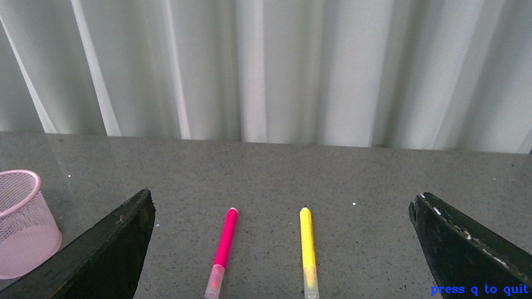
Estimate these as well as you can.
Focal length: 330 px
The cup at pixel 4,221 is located 384 mm from the end effector's fingertips.
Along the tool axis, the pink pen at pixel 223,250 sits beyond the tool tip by 198 mm.
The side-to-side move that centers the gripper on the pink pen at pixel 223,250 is 50 mm left.
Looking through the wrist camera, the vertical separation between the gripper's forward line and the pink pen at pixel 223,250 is 264 mm down.
